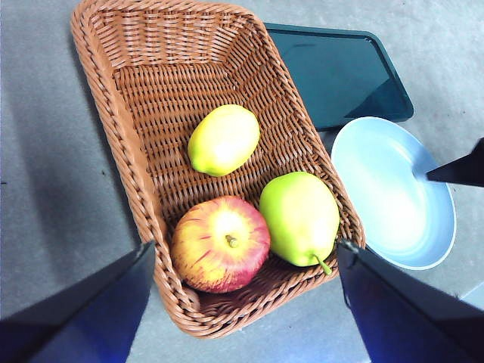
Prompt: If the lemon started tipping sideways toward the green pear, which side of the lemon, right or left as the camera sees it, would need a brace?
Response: right

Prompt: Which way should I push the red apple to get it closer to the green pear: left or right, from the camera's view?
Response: right

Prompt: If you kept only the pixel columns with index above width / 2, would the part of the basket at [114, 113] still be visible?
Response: no

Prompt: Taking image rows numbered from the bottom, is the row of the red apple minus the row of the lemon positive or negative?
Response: negative

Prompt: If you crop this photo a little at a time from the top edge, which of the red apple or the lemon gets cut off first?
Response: the lemon

